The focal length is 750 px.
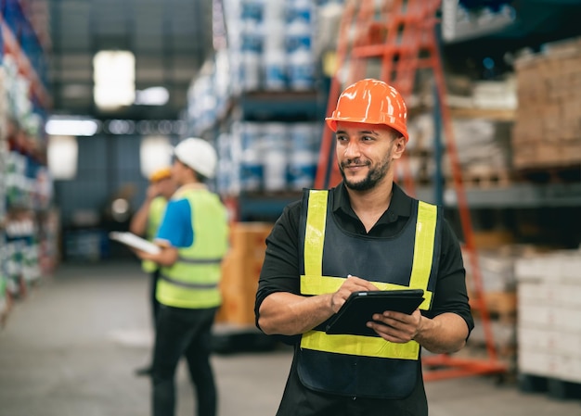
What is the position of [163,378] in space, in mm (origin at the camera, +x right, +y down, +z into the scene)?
(-673, 907, 3984)

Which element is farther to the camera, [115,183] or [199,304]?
[115,183]

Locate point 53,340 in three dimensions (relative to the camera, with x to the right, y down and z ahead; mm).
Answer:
(-2695, 1509, 8523)

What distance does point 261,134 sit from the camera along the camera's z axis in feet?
25.8

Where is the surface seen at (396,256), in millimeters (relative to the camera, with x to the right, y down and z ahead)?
(310, 141, 2189)

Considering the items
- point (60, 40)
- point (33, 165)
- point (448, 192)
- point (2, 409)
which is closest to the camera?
point (2, 409)

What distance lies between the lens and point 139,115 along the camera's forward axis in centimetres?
2500

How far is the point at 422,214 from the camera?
7.44 feet

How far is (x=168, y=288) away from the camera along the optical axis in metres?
4.17

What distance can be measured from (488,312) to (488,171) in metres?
1.22

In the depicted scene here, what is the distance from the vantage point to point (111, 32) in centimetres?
2333

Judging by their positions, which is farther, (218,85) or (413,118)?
(218,85)

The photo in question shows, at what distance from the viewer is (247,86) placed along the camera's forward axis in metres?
7.95

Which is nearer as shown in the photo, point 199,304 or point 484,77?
point 199,304

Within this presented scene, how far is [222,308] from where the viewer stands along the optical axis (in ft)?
25.8

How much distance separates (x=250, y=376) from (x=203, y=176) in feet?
8.53

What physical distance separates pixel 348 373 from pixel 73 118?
24.0 meters

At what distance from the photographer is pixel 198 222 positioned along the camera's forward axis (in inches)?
167

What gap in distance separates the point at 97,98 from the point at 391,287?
67.1 feet

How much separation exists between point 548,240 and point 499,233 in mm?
464

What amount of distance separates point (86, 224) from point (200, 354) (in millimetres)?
20185

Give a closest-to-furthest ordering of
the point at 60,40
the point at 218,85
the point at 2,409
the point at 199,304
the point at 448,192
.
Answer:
the point at 199,304, the point at 2,409, the point at 448,192, the point at 218,85, the point at 60,40

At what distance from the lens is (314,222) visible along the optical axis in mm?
2238
